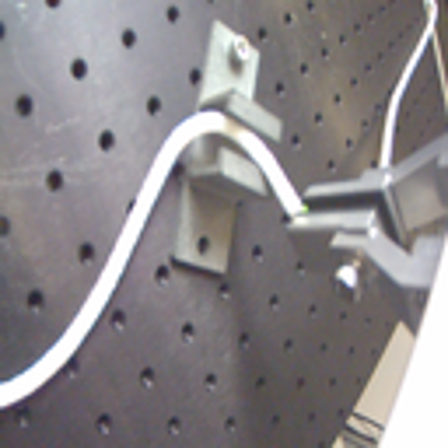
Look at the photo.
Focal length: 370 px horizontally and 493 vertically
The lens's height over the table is 0.144 m.
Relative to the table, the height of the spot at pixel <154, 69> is 0.000 m.
